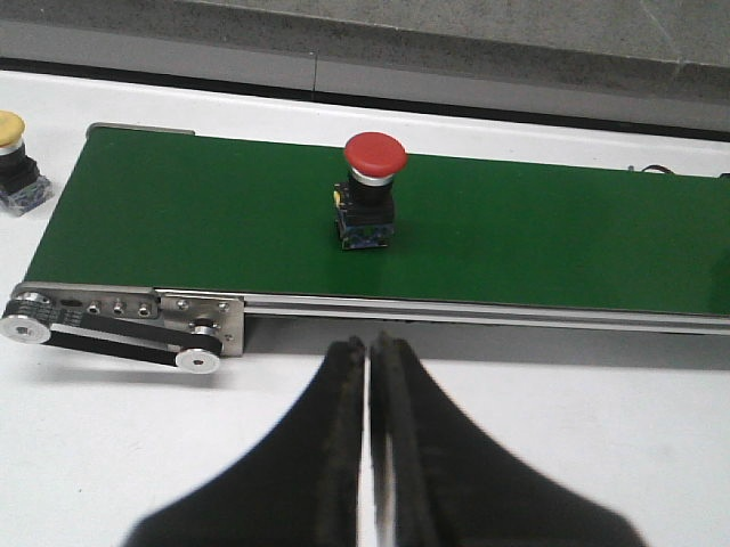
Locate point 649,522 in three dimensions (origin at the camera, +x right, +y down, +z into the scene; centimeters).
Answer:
(17.9, 17.3, 35.6)

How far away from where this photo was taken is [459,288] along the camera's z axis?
370 mm

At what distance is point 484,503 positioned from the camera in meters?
0.061

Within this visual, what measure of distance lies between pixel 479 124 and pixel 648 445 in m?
0.364

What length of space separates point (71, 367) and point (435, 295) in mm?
243

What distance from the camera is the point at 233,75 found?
588 mm

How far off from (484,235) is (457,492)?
0.353 meters

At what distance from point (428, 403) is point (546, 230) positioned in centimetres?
35.4

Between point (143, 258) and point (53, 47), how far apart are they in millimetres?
335

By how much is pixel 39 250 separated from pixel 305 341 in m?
0.181

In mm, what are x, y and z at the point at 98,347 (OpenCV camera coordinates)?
(-162, 60, 342)

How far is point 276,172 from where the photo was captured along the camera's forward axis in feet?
1.382

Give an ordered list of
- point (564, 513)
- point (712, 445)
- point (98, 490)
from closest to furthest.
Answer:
point (564, 513)
point (98, 490)
point (712, 445)

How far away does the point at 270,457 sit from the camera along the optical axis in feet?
0.236

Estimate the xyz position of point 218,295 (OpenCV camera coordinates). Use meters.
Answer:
(-0.090, 0.029, 0.343)

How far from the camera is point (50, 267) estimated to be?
0.337 metres

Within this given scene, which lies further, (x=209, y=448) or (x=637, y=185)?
(x=637, y=185)

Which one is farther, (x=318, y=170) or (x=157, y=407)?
(x=318, y=170)

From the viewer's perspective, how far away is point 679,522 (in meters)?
0.358

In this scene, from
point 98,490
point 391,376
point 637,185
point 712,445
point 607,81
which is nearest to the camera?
point 391,376

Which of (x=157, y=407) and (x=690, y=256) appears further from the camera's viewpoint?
(x=690, y=256)

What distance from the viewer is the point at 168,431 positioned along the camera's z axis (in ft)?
1.153

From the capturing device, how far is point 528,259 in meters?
0.396
